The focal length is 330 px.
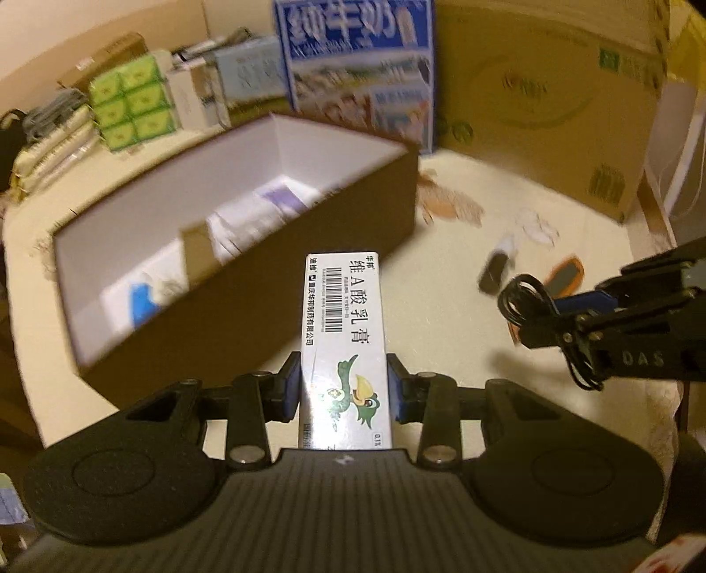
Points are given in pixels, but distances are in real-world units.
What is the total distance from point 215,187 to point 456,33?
431mm

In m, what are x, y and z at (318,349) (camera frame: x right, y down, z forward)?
(-0.011, 0.030, 0.143)

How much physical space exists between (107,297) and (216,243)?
180 millimetres

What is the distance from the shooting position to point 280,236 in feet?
0.718

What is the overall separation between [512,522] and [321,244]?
23.3cm

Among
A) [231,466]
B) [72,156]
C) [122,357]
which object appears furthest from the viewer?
[72,156]

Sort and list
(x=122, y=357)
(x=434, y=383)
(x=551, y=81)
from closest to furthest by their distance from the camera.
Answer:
(x=434, y=383) → (x=122, y=357) → (x=551, y=81)

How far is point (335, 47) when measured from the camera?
0.368m

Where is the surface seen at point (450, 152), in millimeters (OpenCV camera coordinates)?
(190, -227, 533)

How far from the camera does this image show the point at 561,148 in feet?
1.264

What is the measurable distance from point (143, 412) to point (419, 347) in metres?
0.241

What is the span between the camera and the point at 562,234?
0.369 meters

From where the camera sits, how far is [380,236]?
323 millimetres

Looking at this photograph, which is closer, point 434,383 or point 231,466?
point 231,466

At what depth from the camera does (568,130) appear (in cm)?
35.9

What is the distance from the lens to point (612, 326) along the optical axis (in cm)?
11.0

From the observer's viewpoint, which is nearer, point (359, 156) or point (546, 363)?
point (546, 363)

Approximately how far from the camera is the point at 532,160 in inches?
17.14

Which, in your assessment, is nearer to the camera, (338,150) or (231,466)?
(231,466)

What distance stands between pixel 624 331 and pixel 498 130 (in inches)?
17.87

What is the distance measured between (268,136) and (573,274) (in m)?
0.439

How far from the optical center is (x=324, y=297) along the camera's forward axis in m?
0.159

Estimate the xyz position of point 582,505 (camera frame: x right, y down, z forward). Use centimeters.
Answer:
(4.3, 4.0, 3.6)
